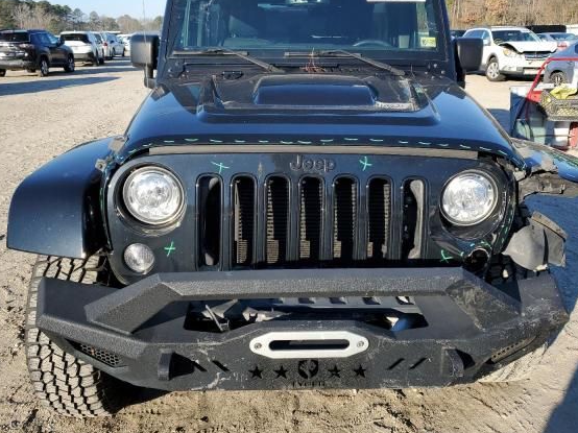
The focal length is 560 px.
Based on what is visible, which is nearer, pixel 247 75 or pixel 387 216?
pixel 387 216

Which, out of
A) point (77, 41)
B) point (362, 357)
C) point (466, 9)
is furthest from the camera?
point (466, 9)

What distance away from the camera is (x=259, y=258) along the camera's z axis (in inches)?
84.3

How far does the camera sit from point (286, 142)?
207cm

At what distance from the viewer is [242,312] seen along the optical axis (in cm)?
213

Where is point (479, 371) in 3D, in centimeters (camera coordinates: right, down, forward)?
(74, 60, 222)

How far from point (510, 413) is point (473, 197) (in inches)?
48.9

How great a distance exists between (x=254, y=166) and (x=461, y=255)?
88 centimetres

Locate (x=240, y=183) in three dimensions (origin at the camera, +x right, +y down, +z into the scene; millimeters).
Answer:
(-184, -127, 2134)

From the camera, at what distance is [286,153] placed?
2.11 meters

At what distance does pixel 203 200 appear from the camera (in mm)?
2120

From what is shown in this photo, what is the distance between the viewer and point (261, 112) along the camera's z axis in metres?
2.36

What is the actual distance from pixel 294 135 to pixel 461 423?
5.39 feet

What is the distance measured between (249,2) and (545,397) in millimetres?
2782

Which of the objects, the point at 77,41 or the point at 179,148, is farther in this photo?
the point at 77,41

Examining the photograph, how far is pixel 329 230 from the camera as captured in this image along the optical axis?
83.4 inches

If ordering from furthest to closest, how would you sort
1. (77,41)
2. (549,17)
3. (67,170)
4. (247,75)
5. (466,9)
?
(466,9) → (549,17) → (77,41) → (247,75) → (67,170)

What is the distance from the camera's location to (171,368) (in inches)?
80.7

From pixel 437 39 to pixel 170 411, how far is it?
265 centimetres

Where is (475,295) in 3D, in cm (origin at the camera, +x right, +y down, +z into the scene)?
(64, 27, 196)

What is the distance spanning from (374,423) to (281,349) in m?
0.97

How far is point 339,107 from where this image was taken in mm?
2423
